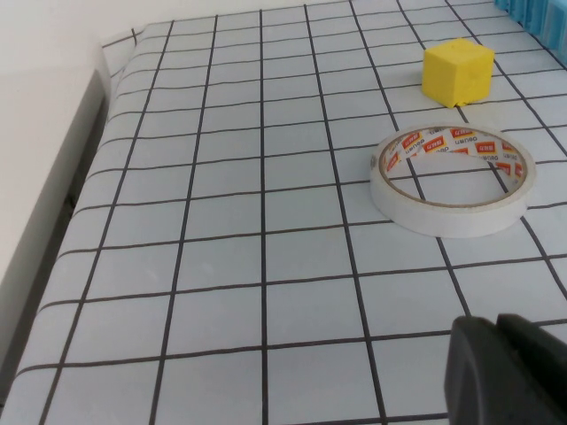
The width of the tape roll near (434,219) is 94 mm.
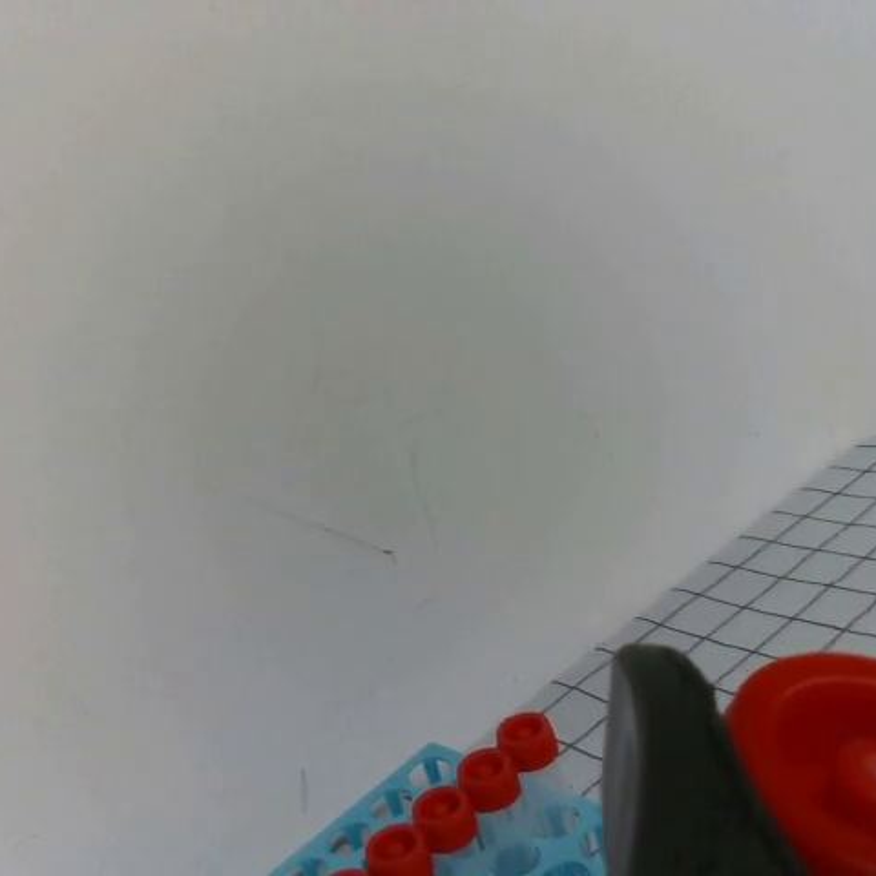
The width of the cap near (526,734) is 28 mm.
